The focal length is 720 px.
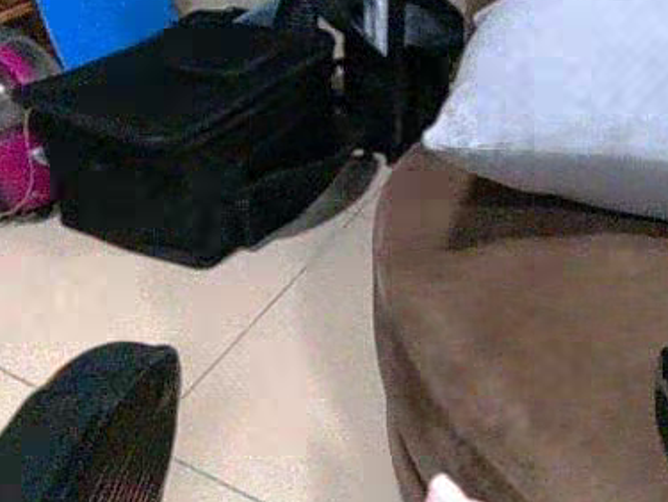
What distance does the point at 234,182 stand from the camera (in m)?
1.13

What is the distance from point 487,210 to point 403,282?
9.5 cm

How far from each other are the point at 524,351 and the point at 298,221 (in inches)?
32.42

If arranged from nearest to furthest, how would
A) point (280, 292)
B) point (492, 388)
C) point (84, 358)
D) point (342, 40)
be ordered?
point (84, 358)
point (492, 388)
point (280, 292)
point (342, 40)

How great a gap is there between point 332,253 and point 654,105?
0.75 meters

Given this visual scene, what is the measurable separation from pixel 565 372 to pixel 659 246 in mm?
133

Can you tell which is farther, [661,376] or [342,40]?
[342,40]

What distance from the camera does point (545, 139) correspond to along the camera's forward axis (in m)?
0.49

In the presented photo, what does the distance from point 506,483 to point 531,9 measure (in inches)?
13.98

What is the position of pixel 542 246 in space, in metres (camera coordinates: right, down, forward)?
(0.157, -0.003, 0.546)

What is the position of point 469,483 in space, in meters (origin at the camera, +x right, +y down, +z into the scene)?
(0.096, 0.165, 0.502)

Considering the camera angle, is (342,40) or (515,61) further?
(342,40)

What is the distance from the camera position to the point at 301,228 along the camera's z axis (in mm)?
1263

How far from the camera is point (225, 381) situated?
0.98m

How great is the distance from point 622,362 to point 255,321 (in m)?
0.69

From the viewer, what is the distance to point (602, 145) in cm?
48.9

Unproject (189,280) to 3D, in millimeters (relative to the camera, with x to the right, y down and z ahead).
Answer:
(-228, 49, 1166)

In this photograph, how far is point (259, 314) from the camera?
3.562 feet

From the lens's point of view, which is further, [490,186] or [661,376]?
[490,186]

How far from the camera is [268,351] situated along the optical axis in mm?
1019

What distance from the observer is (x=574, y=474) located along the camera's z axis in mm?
426

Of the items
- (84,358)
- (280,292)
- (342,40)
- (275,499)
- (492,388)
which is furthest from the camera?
(342,40)

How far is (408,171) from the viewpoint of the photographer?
70.8 centimetres
